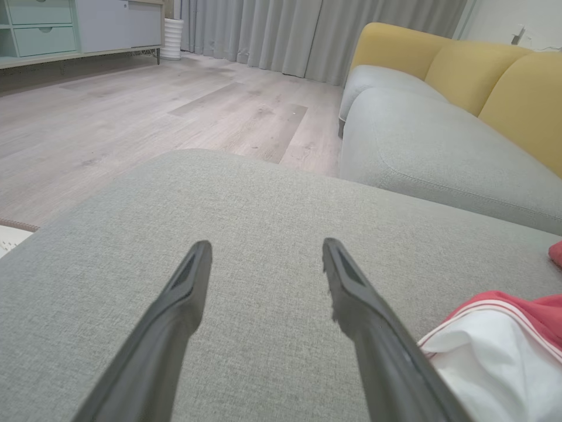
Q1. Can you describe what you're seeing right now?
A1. I see my two dark gripper fingers over a grey cushioned surface with a red and white cloth item on it, and beyond it a sofa, a pale floor, cabinets and curtains.

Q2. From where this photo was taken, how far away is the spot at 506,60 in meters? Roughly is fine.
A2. Looks like 1.4 metres.

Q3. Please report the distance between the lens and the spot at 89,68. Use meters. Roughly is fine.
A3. About 2.1 metres.

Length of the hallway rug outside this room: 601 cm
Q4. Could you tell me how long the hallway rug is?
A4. The hallway rug is 601 cm long.

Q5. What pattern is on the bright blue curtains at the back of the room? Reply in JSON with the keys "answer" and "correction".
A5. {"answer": null, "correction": "The curtains are grey, not bright blue, and they look plain."}

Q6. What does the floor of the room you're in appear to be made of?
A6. It appears to be made of wood or wood-look planks.

